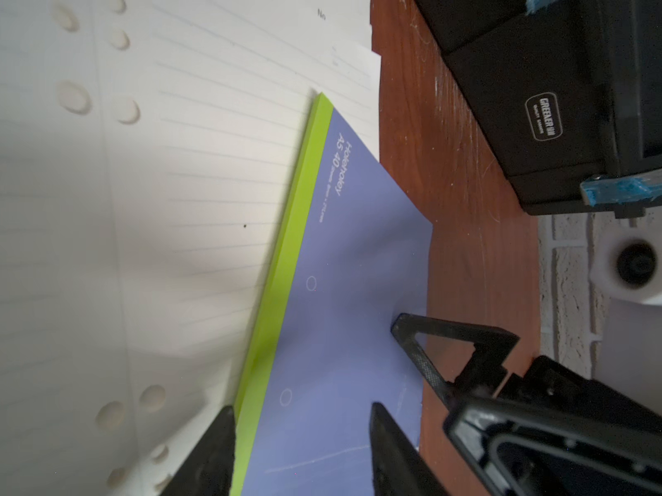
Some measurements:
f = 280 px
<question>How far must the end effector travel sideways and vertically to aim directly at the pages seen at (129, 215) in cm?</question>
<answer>6 left and 6 up</answer>
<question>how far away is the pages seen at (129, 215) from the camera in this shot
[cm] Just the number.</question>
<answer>9</answer>
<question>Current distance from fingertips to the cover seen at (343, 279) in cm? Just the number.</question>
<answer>7</answer>
